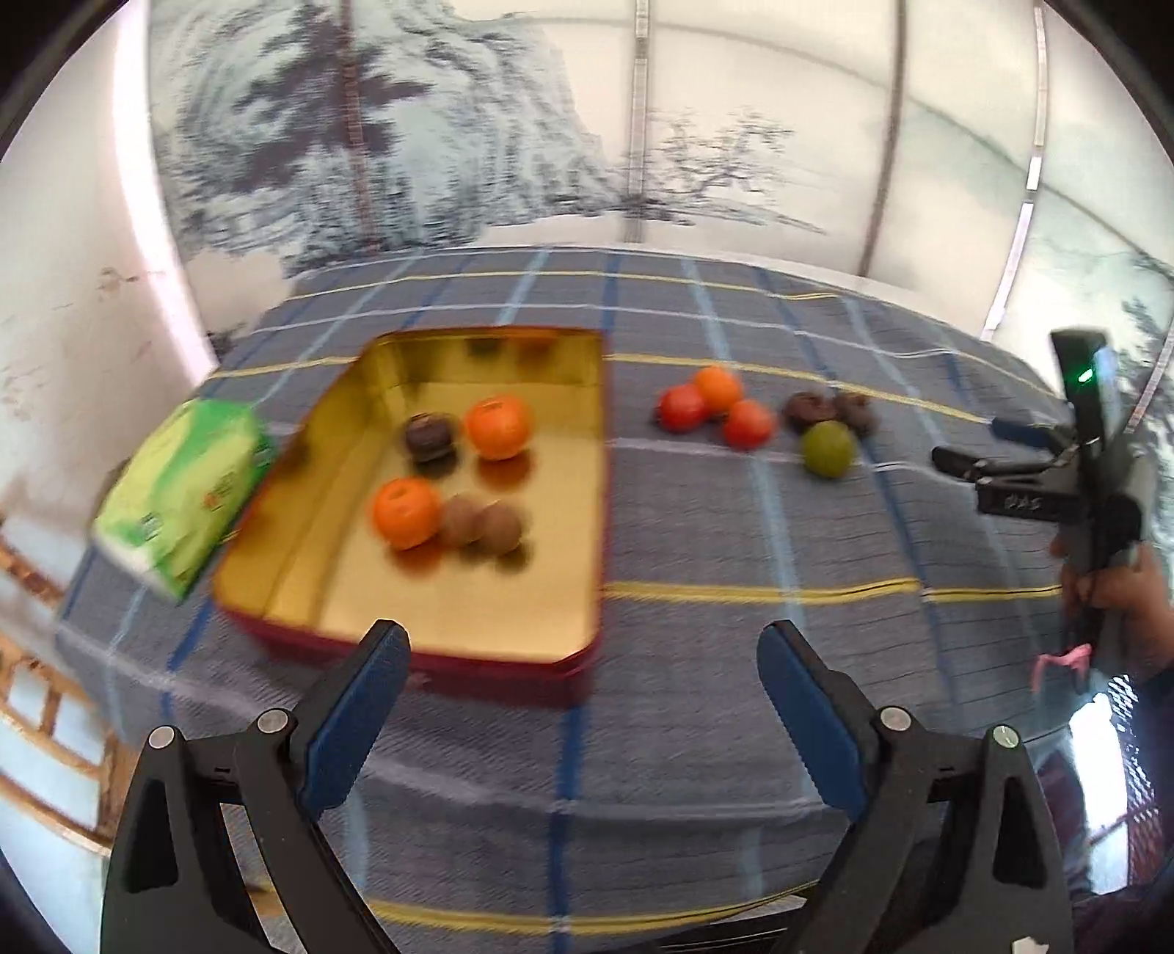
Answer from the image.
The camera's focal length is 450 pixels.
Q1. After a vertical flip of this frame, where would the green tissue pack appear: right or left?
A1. Left.

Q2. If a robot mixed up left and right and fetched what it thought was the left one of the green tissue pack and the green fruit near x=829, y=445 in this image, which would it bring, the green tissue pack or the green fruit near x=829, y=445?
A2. The green fruit.

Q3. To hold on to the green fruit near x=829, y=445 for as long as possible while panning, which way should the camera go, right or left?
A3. Right.

